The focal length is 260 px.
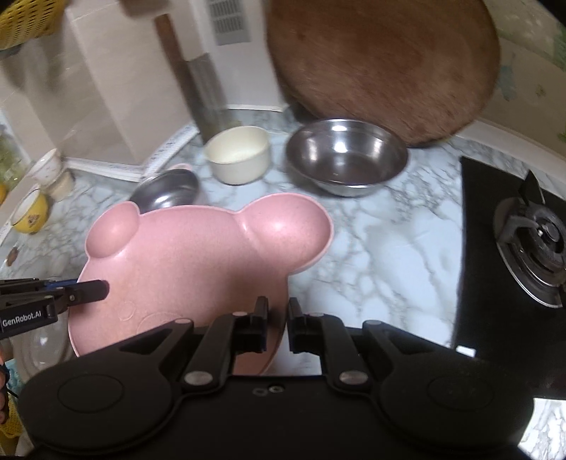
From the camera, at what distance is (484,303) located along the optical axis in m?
0.244

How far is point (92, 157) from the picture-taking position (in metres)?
0.477

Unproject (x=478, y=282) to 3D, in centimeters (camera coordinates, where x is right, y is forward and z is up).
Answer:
(25.7, 26.2, -5.3)

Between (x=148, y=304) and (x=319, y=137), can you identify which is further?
(x=319, y=137)

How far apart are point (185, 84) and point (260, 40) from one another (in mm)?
159

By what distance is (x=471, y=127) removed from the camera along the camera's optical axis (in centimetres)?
41.7

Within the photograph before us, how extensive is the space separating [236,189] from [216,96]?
0.221 m

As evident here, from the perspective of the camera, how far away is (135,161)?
395mm

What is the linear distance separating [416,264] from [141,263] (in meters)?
0.311

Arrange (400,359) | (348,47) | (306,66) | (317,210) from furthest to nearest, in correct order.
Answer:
(306,66), (348,47), (317,210), (400,359)

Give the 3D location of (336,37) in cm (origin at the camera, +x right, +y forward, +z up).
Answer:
(9.2, 31.1, 31.5)

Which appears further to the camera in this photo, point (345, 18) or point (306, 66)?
point (306, 66)

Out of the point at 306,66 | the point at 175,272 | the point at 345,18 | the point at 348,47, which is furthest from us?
the point at 306,66

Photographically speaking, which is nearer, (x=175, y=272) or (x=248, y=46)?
(x=175, y=272)

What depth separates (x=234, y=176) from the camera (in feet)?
1.357

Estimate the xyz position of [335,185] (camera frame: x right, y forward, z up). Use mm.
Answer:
(77, 336, 72)

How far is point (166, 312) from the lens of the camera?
0.614 ft

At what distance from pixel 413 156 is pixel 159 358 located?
19.54 inches

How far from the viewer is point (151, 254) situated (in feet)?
0.688

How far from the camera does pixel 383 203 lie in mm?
369

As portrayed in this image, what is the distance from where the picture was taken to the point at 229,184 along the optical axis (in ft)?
1.461

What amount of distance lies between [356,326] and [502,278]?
21.9 centimetres

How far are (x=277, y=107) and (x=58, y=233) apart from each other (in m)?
0.578
